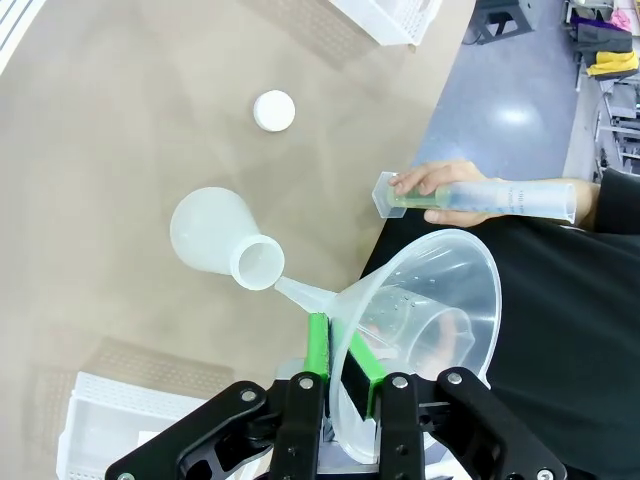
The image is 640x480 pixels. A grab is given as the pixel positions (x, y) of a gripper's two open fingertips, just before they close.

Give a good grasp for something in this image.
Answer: [[203, 280], [278, 221]]

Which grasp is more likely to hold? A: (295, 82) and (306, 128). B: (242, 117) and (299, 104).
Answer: B

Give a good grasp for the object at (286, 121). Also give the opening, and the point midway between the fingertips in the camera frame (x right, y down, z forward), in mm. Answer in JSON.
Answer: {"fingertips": [[265, 85], [278, 138]], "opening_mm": 73, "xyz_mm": [-64, -175, 448]}

